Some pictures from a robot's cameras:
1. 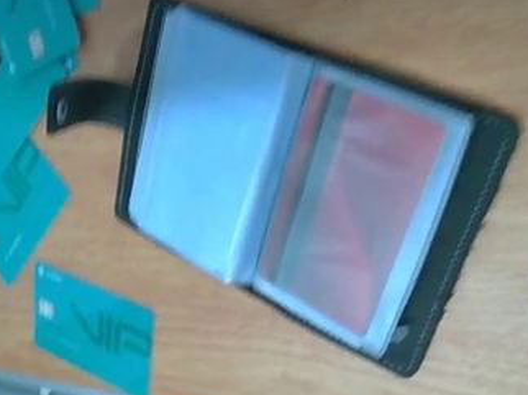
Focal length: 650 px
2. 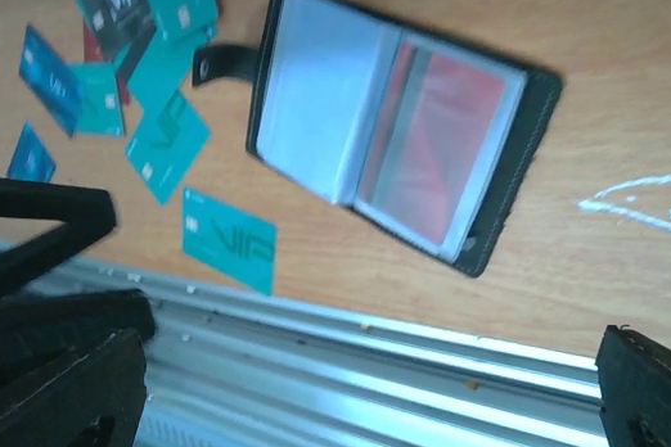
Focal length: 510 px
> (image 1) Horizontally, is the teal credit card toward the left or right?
left
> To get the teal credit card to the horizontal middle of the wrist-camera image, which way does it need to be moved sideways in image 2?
right
